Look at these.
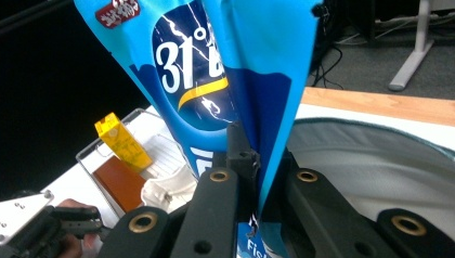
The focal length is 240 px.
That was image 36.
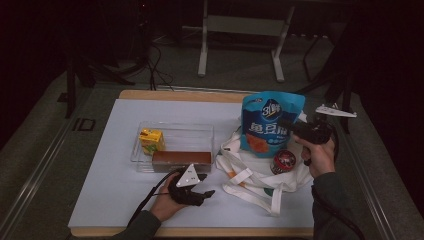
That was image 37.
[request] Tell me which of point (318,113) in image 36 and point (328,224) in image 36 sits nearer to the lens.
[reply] Point (328,224) in image 36.
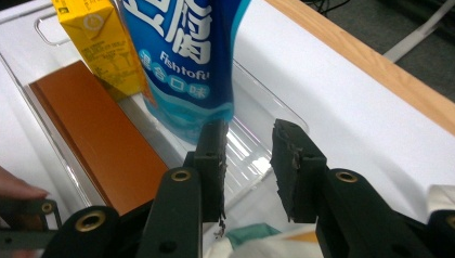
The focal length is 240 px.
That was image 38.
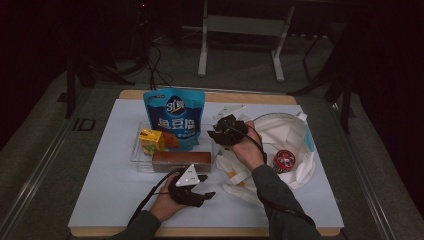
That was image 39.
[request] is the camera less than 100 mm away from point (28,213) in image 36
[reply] No.
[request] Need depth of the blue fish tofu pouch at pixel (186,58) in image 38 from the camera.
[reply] 137 mm.
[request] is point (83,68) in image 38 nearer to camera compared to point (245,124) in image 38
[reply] Yes.
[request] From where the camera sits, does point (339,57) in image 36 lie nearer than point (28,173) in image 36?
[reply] No.
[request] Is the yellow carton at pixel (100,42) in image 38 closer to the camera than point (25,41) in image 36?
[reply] Yes.
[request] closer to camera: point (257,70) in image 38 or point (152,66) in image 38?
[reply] Point (152,66) in image 38.
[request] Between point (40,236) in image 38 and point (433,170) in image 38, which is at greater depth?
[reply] Point (433,170) in image 38.
